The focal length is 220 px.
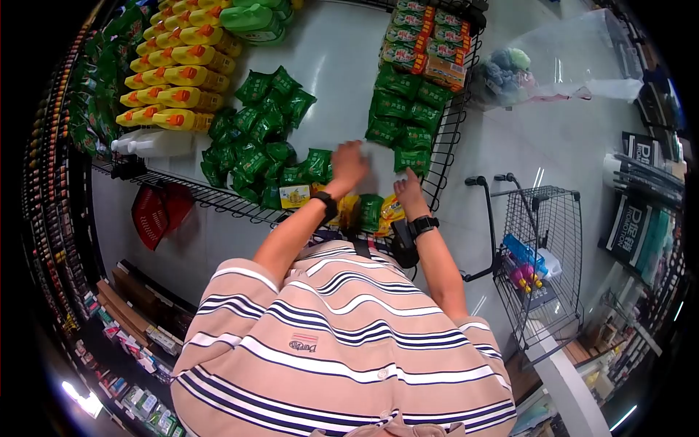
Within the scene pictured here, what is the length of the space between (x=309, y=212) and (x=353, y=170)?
15.8 cm

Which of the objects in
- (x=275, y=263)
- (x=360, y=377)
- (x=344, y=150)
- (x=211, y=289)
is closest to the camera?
(x=360, y=377)

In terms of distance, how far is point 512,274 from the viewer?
927 millimetres

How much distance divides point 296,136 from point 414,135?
1.151ft

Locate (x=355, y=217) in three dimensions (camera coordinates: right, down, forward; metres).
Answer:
(-0.010, -0.019, 0.691)

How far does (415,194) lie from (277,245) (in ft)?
1.075

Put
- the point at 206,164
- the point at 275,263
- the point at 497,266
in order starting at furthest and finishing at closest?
the point at 497,266 → the point at 206,164 → the point at 275,263

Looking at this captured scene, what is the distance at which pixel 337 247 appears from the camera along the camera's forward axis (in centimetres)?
50.0

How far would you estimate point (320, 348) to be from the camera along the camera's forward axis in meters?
0.196

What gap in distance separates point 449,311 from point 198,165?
0.854m

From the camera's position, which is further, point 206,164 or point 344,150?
point 206,164

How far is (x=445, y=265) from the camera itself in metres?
0.425

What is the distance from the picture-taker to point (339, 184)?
0.489 meters

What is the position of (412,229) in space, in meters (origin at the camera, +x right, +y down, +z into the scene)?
(0.120, 0.014, 0.490)

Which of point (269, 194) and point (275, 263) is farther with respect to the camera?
point (269, 194)

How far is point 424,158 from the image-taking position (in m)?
0.604

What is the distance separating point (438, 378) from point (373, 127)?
0.581 metres

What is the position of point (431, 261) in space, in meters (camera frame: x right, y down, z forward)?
(0.151, 0.078, 0.446)

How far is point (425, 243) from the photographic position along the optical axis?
47.1 centimetres

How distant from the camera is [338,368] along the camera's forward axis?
0.178 meters

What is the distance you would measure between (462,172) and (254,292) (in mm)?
1421

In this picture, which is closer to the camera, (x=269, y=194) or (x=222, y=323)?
(x=222, y=323)

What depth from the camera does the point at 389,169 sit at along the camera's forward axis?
662 mm
